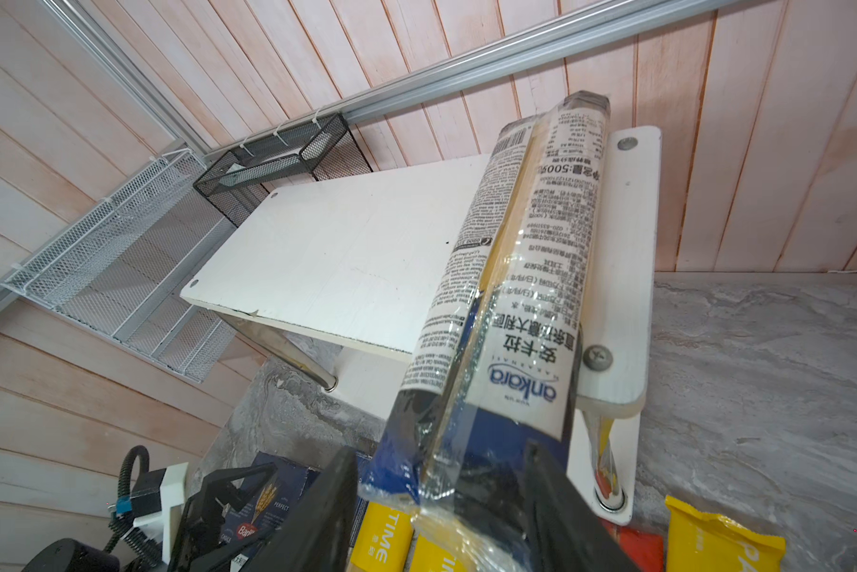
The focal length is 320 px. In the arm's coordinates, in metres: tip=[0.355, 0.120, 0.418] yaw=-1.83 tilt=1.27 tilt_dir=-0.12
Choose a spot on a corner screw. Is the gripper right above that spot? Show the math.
Corner screw: at (598, 358)
Going straight down, the gripper lands at: (463, 487)
Error right in the image ≈ 0.061 m
Error up in the image ≈ 0.048 m
Image right, in the arm's axes = (cos(yaw), sin(yaw)) = (cos(-1.83), sin(-1.83)) = (-0.256, -0.967)
Image up, in the arm's axes = (-sin(yaw), cos(yaw)) = (0.967, -0.256)
Move = error right × image right + error up × image up = 0.061 × (-0.256, -0.967) + 0.048 × (0.967, -0.256) = (0.031, -0.071) m
Target = tip + move = (0.355, 0.120) + (0.031, -0.071) = (0.386, 0.049) m
Distance to move = √(0.031² + (-0.071)²) = 0.077 m
Lined up (within 0.02 m)? 0.077 ≥ 0.02, so no
